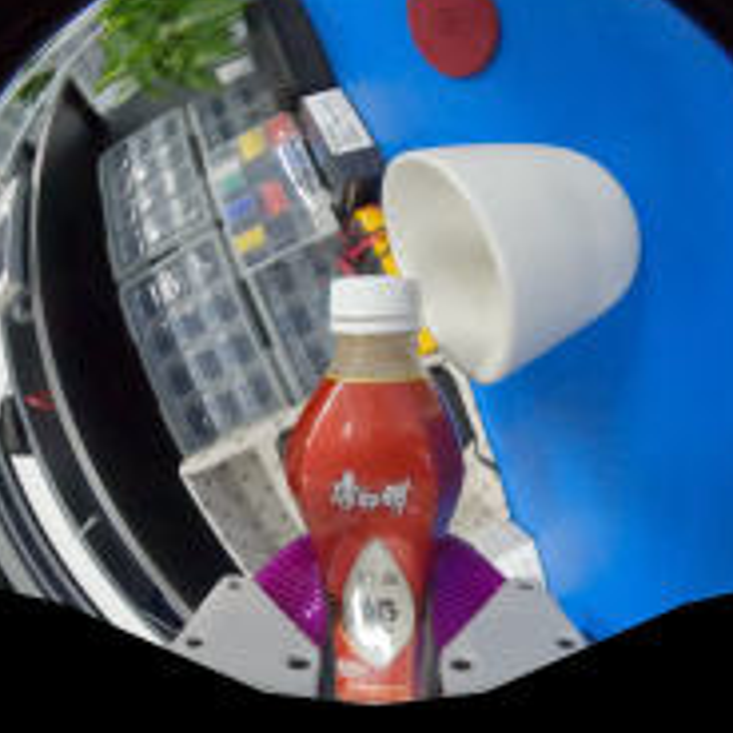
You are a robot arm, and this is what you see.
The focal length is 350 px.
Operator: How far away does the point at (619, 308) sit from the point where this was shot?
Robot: 133 mm
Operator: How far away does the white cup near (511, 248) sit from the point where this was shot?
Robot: 78 mm
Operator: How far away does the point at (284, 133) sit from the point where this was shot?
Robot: 363 mm
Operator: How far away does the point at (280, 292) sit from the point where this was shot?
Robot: 448 mm
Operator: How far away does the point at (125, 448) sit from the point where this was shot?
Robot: 380 mm
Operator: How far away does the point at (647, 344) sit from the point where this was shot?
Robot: 122 mm
